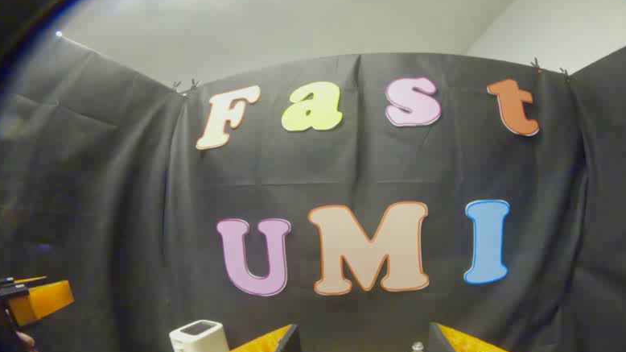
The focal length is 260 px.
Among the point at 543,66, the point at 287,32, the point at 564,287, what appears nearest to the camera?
the point at 564,287

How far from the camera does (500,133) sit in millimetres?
793

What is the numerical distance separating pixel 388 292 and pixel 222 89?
1.217 meters

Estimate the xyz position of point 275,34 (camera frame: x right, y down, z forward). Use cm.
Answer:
(-39.2, -140.9, 193.4)

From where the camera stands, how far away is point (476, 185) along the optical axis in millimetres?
760

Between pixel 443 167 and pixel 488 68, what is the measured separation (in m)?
0.645

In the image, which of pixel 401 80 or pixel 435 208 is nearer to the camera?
pixel 435 208

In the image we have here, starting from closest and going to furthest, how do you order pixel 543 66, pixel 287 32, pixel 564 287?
pixel 564 287 < pixel 543 66 < pixel 287 32

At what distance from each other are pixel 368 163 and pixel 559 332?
1.116m

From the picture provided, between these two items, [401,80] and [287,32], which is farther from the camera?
[287,32]

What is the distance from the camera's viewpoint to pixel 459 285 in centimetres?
67.6

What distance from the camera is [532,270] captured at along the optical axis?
0.607m

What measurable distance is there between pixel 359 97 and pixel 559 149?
86.1cm

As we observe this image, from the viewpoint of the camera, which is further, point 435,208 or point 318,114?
point 318,114

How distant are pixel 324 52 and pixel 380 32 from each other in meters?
0.561

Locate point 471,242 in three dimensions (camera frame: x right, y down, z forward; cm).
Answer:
(51.8, 23.7, 70.8)

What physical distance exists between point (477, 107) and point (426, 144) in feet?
1.010

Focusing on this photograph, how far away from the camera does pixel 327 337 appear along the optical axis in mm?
721

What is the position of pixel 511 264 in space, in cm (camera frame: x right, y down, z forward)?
(67.8, 32.3, 64.7)

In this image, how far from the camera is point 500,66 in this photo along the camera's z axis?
0.890m

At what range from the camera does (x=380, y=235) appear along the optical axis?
2.570 ft

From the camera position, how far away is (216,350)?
665 mm

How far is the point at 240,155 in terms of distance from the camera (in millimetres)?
990
